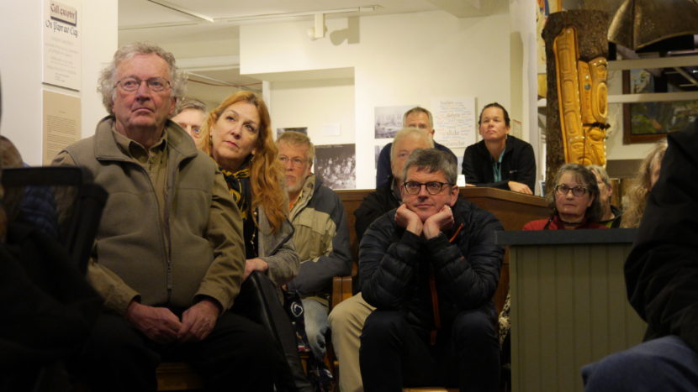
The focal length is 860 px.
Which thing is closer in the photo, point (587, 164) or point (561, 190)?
point (561, 190)

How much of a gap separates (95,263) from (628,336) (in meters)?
1.53

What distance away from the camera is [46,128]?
12.4 feet

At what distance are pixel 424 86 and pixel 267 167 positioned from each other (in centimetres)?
642

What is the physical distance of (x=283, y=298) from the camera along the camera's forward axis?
3.03 meters

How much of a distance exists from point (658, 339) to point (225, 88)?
12.1 metres

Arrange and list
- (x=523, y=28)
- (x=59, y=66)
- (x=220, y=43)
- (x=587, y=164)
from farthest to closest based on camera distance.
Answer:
(x=220, y=43) → (x=523, y=28) → (x=587, y=164) → (x=59, y=66)

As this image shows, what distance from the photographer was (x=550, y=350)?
8.16 feet

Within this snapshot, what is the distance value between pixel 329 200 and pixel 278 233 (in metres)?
0.78

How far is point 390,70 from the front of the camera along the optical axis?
959 centimetres

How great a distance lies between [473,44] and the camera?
9203 millimetres

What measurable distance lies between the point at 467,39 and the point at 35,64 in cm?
617

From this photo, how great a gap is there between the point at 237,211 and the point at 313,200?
1084mm

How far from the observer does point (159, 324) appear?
7.98 ft

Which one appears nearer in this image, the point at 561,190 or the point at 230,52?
the point at 561,190

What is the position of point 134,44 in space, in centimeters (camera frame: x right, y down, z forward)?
(-70, -50, 282)

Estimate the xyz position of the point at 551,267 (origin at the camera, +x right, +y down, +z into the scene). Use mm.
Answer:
(576, 203, 2451)

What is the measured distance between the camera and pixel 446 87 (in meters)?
9.34

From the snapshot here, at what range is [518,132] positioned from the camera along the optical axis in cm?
872

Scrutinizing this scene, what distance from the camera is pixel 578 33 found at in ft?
21.2

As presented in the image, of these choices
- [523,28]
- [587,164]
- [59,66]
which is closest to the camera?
[59,66]

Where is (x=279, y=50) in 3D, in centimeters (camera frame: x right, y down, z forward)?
(-81, -170, 1009)

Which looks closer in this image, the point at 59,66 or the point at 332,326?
the point at 332,326
